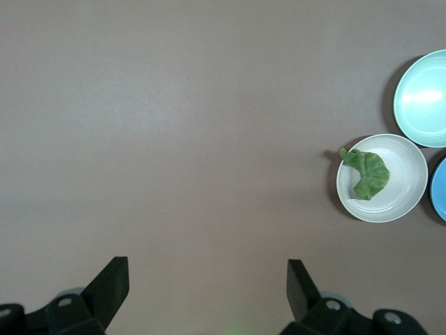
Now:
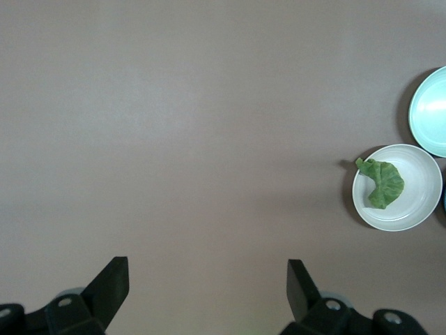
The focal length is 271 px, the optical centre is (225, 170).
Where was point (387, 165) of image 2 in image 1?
[372, 155]
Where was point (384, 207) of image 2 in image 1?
[369, 198]
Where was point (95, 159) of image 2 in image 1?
[77, 152]
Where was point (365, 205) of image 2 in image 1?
[350, 196]
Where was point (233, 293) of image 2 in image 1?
[218, 286]
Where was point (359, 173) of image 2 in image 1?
[344, 164]
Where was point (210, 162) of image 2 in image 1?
[193, 154]
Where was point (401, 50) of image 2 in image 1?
[385, 38]
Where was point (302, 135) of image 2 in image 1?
[285, 125]
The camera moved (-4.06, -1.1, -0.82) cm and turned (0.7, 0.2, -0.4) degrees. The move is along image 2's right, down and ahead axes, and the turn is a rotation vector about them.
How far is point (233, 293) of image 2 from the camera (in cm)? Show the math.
In image 1: (218, 286)
Lens distortion: small
Corrected for the turn = (218, 286) rotated by (-0.7, -0.2, 0.4) degrees = (216, 290)
Disparity in x = 216 - 233 = -17 px
Pixels from centre = 216 - 225 = -9 px
Depth = (focal length * move right - pixels from centre * move ahead) / disparity = (271 * (-4.06) - (-9) * (-0.82)) / (-17) = (-1100.26 - 7.38) / (-17) = -1107.64 / (-17) = 65.2 cm
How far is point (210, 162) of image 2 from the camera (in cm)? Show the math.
In image 1: (193, 154)
Lens distortion: small
Corrected for the turn = (193, 154) rotated by (-0.7, -0.2, 0.4) degrees = (192, 157)
Disparity in x = 192 - 210 = -18 px
Pixels from centre = 192 - 225 = -33 px
Depth = (focal length * move right - pixels from centre * move ahead) / disparity = (271 * (-4.06) - (-33) * (-0.82)) / (-18) = (-1100.26 - 27.06) / (-18) = -1127.32 / (-18) = 62.6 cm
